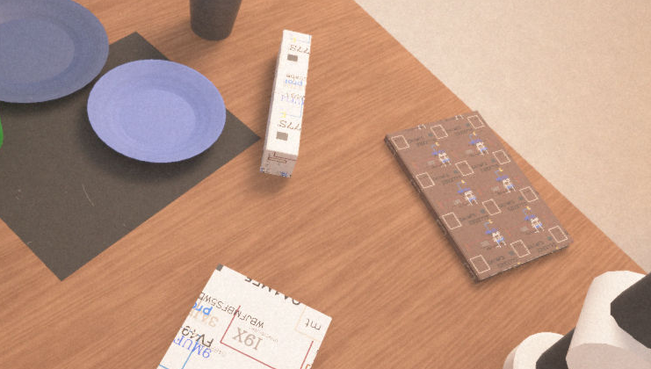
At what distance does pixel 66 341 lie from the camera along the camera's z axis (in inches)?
25.89

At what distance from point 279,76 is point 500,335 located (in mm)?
399

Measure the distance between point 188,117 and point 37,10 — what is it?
246 millimetres

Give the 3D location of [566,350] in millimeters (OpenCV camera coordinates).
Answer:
(228, 158, 667)

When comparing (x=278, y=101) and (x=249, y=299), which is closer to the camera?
(x=249, y=299)

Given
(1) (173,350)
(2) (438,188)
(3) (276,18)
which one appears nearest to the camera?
(1) (173,350)

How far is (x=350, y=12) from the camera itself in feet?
3.394

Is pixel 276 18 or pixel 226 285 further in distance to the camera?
pixel 276 18

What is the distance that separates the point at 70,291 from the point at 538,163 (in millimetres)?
1652

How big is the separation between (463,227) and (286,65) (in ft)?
0.969

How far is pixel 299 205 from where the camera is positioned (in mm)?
812

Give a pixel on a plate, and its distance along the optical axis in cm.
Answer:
[156, 111], 83.7 cm

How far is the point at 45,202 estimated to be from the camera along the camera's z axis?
0.736 metres

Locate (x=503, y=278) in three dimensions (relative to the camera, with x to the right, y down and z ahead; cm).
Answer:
(20.8, 10.9, 82.0)

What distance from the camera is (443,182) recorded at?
0.868 metres

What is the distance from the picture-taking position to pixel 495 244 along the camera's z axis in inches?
32.69

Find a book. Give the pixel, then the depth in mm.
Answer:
[477,195], 868 mm

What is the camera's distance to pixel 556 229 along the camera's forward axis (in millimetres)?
866

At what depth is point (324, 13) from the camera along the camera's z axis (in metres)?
1.020
